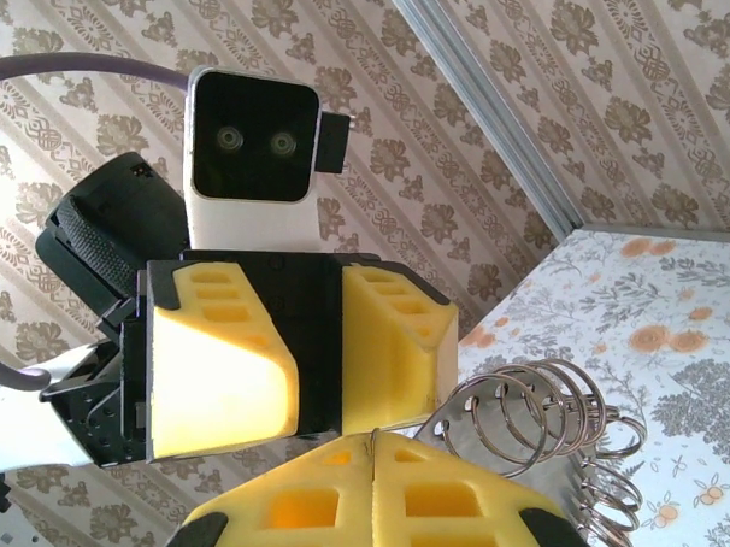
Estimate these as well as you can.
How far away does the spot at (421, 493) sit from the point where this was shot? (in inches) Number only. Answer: 2.8
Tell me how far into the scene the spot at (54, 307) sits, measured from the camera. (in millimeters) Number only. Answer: 664
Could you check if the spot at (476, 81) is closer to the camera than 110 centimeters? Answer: Yes.
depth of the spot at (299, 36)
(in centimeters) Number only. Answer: 69.6
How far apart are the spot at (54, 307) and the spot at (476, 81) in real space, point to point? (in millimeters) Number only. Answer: 719
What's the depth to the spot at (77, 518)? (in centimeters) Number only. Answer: 71.4
